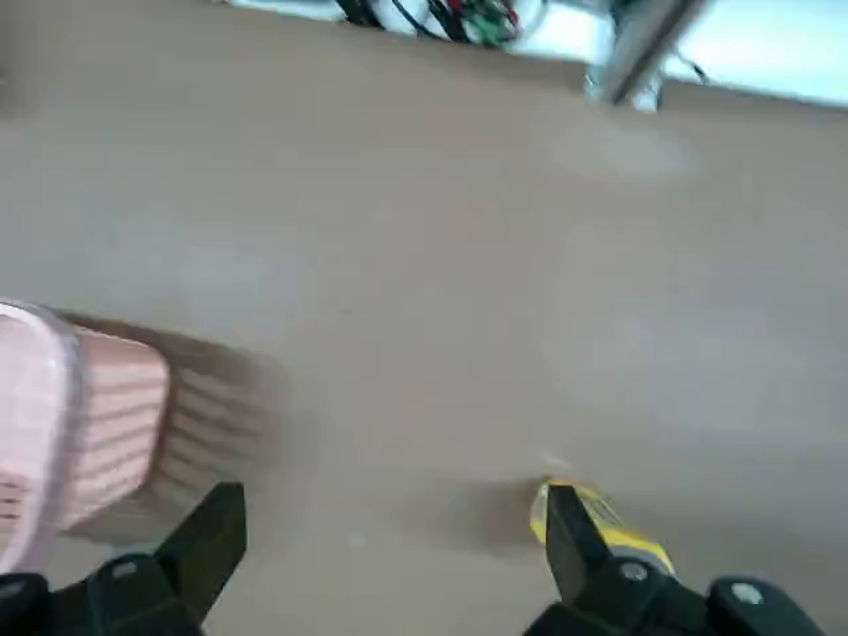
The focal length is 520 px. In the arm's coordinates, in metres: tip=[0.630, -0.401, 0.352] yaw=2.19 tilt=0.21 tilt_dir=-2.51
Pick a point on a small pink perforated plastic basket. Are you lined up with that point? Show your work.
Small pink perforated plastic basket: at (84, 391)
Spot straight below the gripper: (424, 406)
Offset right in the image ≈ -0.223 m
Offset up in the image ≈ 0.021 m
Image right, in the arm's axes = (cos(yaw), sin(yaw)) = (cos(2.19), sin(2.19)) = (-0.580, 0.814)
Image up, in the arm's axes = (-sin(yaw), cos(yaw)) = (-0.814, -0.580)
Move = offset right * image right + offset up * image up = -0.223 * (-0.580, 0.814) + 0.021 * (-0.814, -0.580) = (0.112, -0.194) m
Target = tip + move = (0.630, -0.401) + (0.112, -0.194) = (0.742, -0.595) m
Length of the move = sqrt(0.112^2 + (-0.194)^2) = 0.224 m
Lined up (within 0.02 m)? 0.224 >= 0.02, so no
